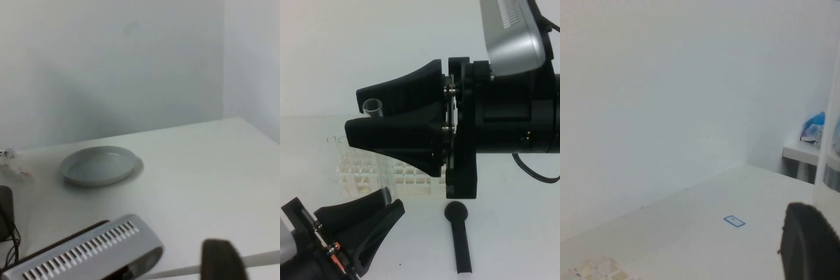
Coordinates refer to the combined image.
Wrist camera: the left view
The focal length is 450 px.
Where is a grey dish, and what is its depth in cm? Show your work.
Location: (100, 166)
Endpoints: (60, 173), (141, 159)
Size in the image = √((141 - 60)² + (173 - 159)²) = 82 px
Real size ≈ 16.9 cm
Depth = focal length · real size / size in the image = 450 · 16.9 / 82 = 92.7 cm
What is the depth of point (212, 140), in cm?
98.3
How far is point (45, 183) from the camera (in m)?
0.917
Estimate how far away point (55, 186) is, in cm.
89.3
